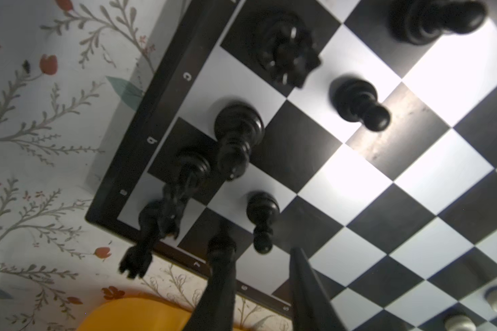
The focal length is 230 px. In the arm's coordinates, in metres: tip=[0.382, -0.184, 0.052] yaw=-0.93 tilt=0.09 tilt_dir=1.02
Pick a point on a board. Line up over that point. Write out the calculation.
Board: pixel (455, 69)
Spot straight below the gripper: (261, 221)
Offset right in the image ≈ 0.075 m
Offset up in the image ≈ 0.070 m
Image right, in the arm's axes = (cos(yaw), sin(yaw)) = (cos(-0.93), sin(-0.93)) = (0.598, -0.802)
Image up, in the arm's axes = (-sin(yaw), cos(yaw)) = (0.802, 0.598)
Move = offset right * image right + offset up * image up = 0.075 * (0.598, -0.802) + 0.070 * (0.802, 0.598) = (0.101, -0.018) m
Target = tip + move = (0.382, -0.184) + (0.101, -0.018) = (0.483, -0.202) m
Length of the move = sqrt(0.101^2 + (-0.018)^2) = 0.103 m
Lined up to begin with (within 0.02 m)? 0.103 >= 0.02, so no
